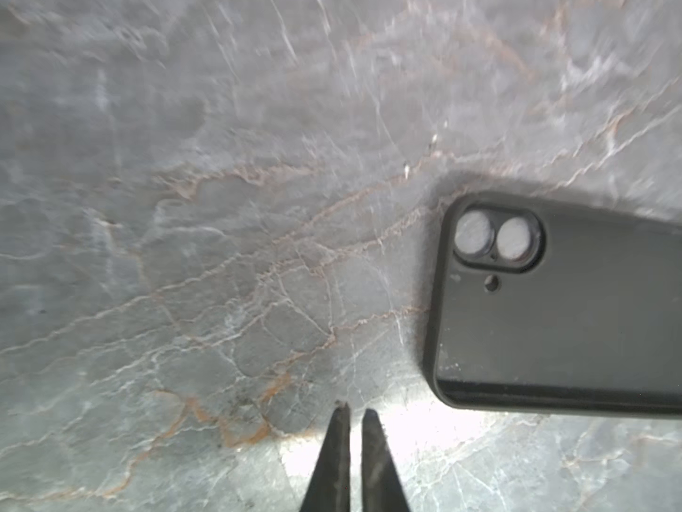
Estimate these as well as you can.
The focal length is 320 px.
Input: what is distance of the spot at pixel 109,299 to the camera
In cm, please. Number only.
Output: 10.9
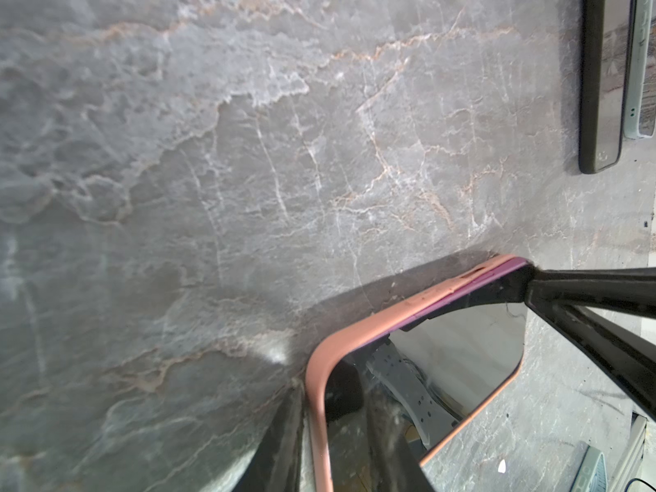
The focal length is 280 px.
Input: what is distance of the spot at pixel 338,260 to the camera
In cm, please. Number only.
Output: 10.3
